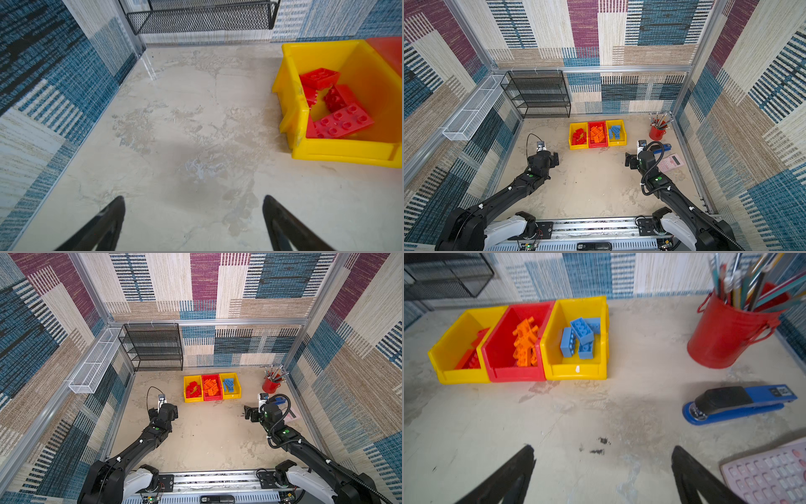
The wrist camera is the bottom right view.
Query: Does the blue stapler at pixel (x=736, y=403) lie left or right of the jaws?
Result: To line up with the blue stapler at pixel (x=736, y=403), the gripper must shift right.
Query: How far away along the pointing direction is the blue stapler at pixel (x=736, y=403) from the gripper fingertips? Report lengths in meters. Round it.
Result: Along where the gripper points, the separation between its tips and the blue stapler at pixel (x=736, y=403) is 0.09 meters.
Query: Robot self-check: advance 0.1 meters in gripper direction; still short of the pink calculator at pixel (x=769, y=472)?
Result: no
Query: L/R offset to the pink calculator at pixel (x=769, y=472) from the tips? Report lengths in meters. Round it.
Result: The off-center distance of the pink calculator at pixel (x=769, y=472) from the gripper centerline is 0.21 meters right.
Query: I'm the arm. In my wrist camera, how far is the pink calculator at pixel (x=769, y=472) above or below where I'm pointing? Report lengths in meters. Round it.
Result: Relative to where the jaws point in the wrist view, the pink calculator at pixel (x=769, y=472) is 0.10 meters down.
